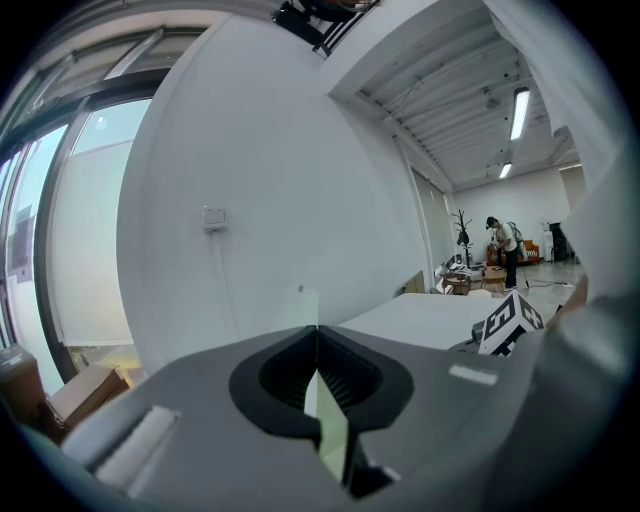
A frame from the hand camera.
Tell me the distance between the camera and the point at <407, 283>. Measure in centimeters. Answer in JSON.
Answer: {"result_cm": 106.2}
What is the depth value of the point at <446, 326>, in centimeters? Answer in JSON.
Answer: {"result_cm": 38.3}
closer to camera: the point at <415, 284> or the point at <259, 310>? Answer in JSON.
Answer: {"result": "point at <259, 310>"}
For this image, determine the depth of the point at <291, 260>. Measure in centimeters. Answer in JSON.
Answer: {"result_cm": 62.7}
How far off is the point at <361, 293> from whoever took this picture, in centimeters? Answer in JSON.
Answer: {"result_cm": 82.5}
distance from camera to the point at <383, 179>, in centimeters? Answer in JSON.
Answer: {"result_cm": 115.4}
